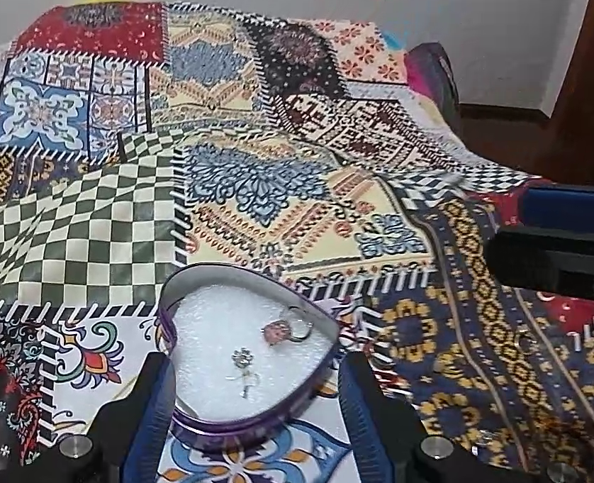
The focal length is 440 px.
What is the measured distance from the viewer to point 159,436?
0.309 feet

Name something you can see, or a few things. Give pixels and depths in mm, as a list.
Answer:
- pink stone [283,331]: 233 mm
- heart-shaped purple tin [186,422]: 186 mm
- patchwork cloth [59,252]: 243 mm

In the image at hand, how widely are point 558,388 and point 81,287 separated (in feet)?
1.09

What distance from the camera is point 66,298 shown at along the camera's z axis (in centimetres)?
24.0

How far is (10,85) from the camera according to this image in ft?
1.47

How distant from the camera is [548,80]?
193.7 centimetres

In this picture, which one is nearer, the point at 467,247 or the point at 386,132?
the point at 467,247

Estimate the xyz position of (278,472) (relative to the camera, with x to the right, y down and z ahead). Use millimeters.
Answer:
(-7, 114, 194)

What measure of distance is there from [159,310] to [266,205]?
0.12m

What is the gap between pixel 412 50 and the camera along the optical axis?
62.19 inches

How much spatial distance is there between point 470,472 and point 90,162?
1.656ft

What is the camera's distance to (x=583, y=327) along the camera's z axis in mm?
275

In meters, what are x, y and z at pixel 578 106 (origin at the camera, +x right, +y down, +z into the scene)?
(1.414, -0.672, 1.769)

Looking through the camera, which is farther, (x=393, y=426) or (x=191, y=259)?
(x=191, y=259)

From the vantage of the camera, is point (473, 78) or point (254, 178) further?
point (473, 78)

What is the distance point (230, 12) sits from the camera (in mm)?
731

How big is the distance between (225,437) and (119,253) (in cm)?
14.1

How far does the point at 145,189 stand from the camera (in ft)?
0.97
